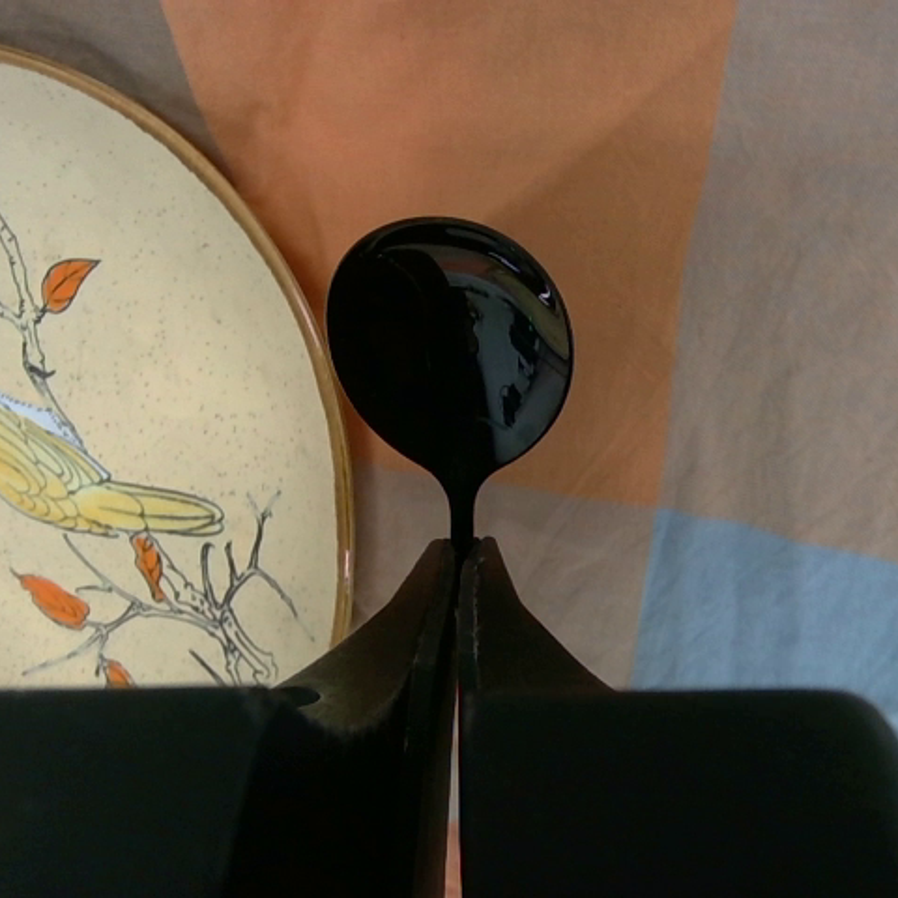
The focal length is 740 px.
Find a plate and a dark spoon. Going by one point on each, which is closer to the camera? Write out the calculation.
Plate: pixel (120, 468), depth ~ 19.4 cm
Dark spoon: pixel (448, 332), depth ~ 11.4 cm
Depths: 11.4 < 19.4
Closer: dark spoon
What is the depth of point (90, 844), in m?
0.03
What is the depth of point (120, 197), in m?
0.16
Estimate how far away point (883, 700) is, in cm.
14.1
